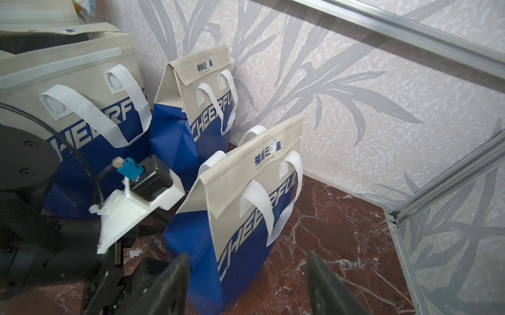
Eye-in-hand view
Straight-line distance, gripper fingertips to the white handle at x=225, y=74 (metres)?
0.357
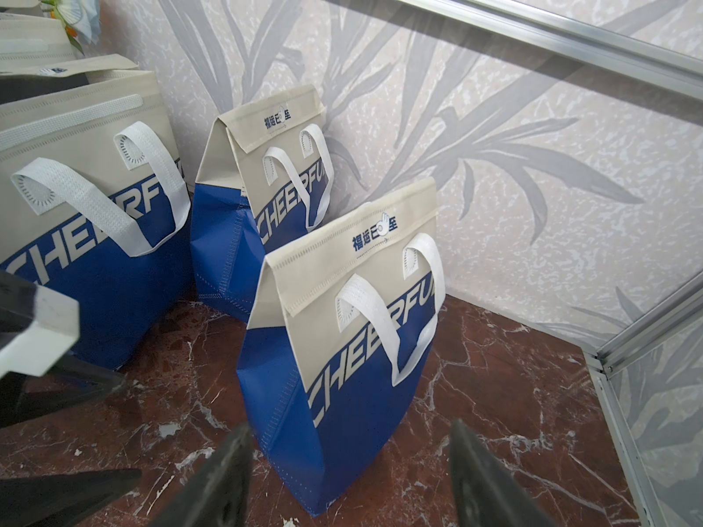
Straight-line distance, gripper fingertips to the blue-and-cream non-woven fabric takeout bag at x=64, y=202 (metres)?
0.331
